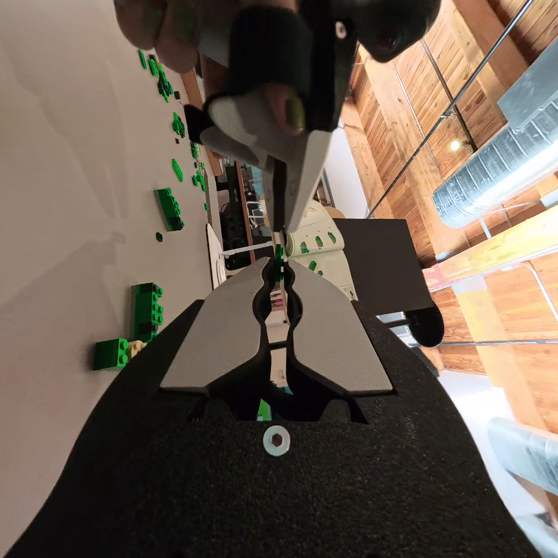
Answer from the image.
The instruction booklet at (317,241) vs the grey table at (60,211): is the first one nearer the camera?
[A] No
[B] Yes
[A] No
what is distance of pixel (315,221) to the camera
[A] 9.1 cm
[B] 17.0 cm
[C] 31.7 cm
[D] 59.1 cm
[D] 59.1 cm
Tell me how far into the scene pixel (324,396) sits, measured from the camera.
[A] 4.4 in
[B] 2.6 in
[B] 2.6 in
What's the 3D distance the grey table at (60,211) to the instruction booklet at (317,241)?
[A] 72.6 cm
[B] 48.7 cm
[B] 48.7 cm
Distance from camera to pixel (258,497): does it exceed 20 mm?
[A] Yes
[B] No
[A] Yes
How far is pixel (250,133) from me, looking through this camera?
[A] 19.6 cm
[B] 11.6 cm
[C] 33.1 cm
[B] 11.6 cm
